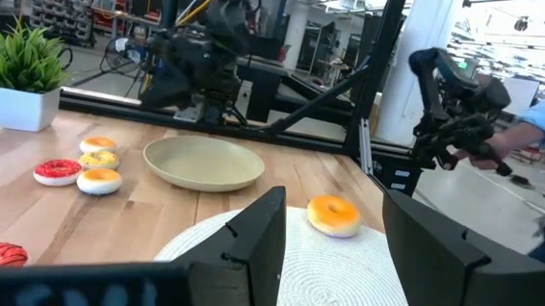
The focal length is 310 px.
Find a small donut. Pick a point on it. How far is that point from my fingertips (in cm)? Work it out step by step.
Where the fingertips would meet: at (339, 201), depth ~ 11.0 cm
Small donut: at (334, 217), depth ~ 41.7 cm
Ahead = object depth - fingertip depth = 41.7 - 11.0 = 30.7 cm
Right of the fingertips ~ 2.2 cm
Down from the fingertips ~ 7.6 cm
Straight-line distance = sqrt(ahead**2 + right**2 + down**2) = sqrt(30.7**2 + 2.2**2 + 7.6**2) = 31.7 cm
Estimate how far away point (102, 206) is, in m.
0.35
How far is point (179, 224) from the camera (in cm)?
35.0
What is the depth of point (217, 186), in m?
0.41
